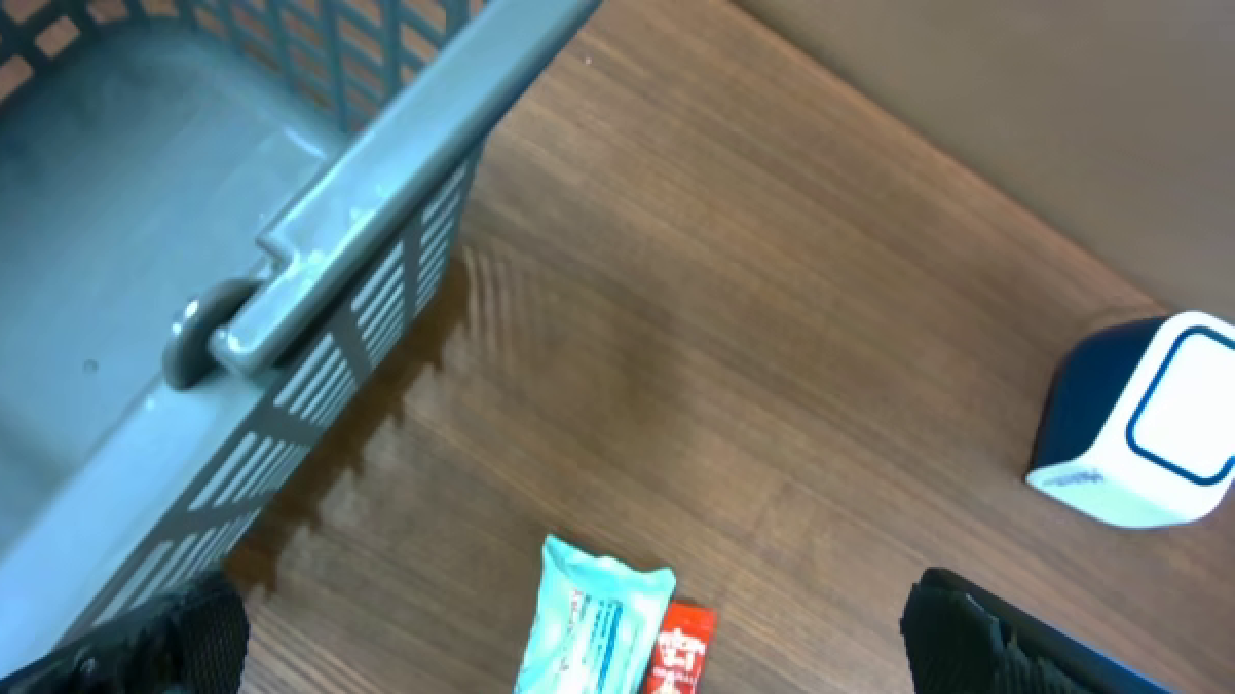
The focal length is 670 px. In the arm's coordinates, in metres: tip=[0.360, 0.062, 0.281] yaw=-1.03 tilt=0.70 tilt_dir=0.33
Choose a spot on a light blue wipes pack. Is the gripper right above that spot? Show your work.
Light blue wipes pack: at (603, 602)
Where the gripper would land: (483, 545)
Gap right in the image ≈ 0.066 m
Gap up in the image ≈ -0.030 m
Image right, in the arm's axes = (cos(yaw), sin(yaw)) = (cos(-1.03), sin(-1.03)) = (0.515, -0.857)
Image up, in the arm's axes = (-sin(yaw), cos(yaw)) = (0.857, 0.515)
Move = gap right × image right + gap up × image up = 0.066 × (0.515, -0.857) + (-0.030) × (0.857, 0.515) = (0.008, -0.072) m
Target = tip + move = (0.360, 0.062) + (0.008, -0.072) = (0.368, -0.010) m
Distance to move = √(0.008² + (-0.072)²) = 0.072 m
Lined up (within 0.02 m)? 0.072 ≥ 0.02, so no
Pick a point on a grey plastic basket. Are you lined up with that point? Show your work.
Grey plastic basket: at (146, 177)
Where the gripper would land: (483, 545)
Gap right in the image ≈ -0.194 m
Gap up in the image ≈ 0.194 m
Image right, in the arm's axes = (cos(yaw), sin(yaw)) = (cos(-1.03), sin(-1.03)) = (0.515, -0.857)
Image up, in the arm's axes = (-sin(yaw), cos(yaw)) = (0.857, 0.515)
Move = gap right × image right + gap up × image up = -0.194 × (0.515, -0.857) + 0.194 × (0.857, 0.515) = (0.066, 0.266) m
Target = tip + move = (0.360, 0.062) + (0.066, 0.266) = (0.426, 0.328) m
Distance to move = √(0.066² + 0.266²) = 0.274 m
Lined up (within 0.02 m)? 0.274 ≥ 0.02, so no
